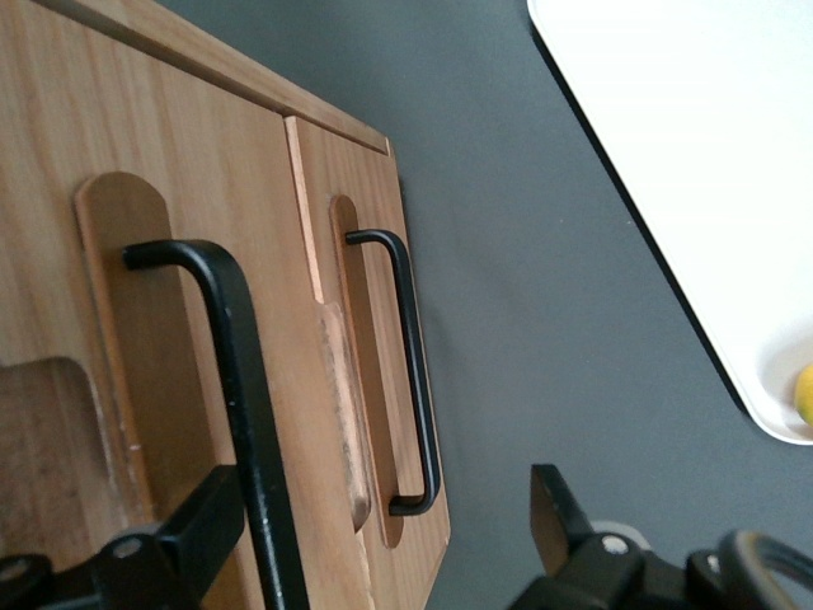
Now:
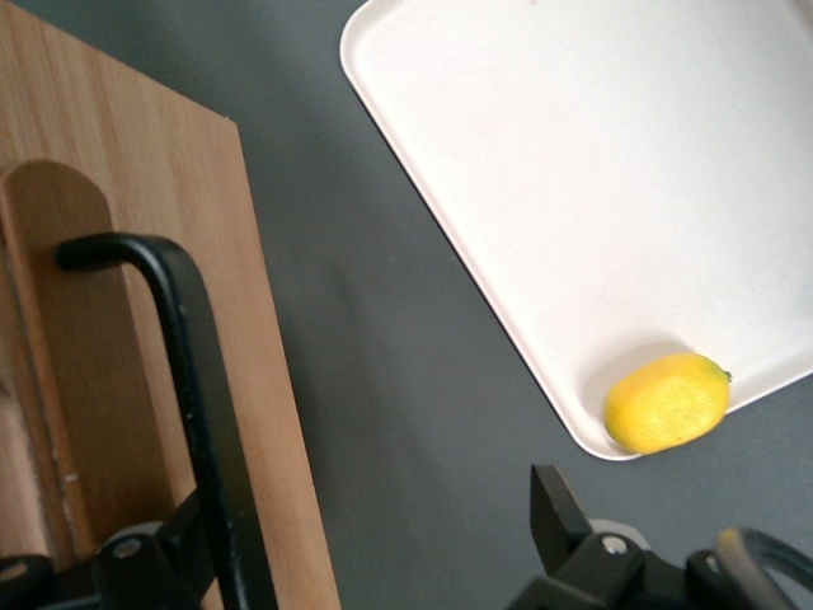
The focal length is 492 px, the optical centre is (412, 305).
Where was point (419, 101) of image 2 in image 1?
[608, 48]
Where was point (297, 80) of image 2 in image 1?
[468, 25]
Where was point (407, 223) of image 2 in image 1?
[580, 182]
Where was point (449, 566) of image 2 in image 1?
hidden
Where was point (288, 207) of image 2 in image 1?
[448, 162]
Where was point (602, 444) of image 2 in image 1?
[782, 426]
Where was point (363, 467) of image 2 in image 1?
[509, 433]
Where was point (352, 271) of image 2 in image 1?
[514, 231]
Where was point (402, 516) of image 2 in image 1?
hidden
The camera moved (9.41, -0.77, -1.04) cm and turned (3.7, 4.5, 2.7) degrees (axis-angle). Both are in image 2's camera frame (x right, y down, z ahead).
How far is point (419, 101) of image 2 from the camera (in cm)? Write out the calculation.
In image 1: (608, 48)
Lens distortion: small
Without the rotation = (608, 48) rotated by (-3.7, -4.5, -2.7) degrees = (549, 86)
Disparity in x = 549 - 419 = 130 px
Pixels from centre = 549 - 412 = 137 px
Depth = (focal length · move right - pixels from centre · move ahead) / disparity = (492 · 9.41 - 137 · (-1.04)) / 130 = (4629.72 - (-142.48)) / 130 = 4772.2 / 130 = 36.7 cm
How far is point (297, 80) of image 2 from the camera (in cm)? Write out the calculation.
In image 1: (468, 25)
Lens distortion: small
Without the rotation = (468, 25) rotated by (-3.7, -4.5, -2.7) degrees = (416, 65)
Disparity in x = 416 - 297 = 119 px
Pixels from centre = 416 - 412 = 4 px
Depth = (focal length · move right - pixels from centre · move ahead) / disparity = (492 · 9.41 - 4 · (-1.04)) / 119 = (4629.72 - (-4.16)) / 119 = 4633.88 / 119 = 38.9 cm
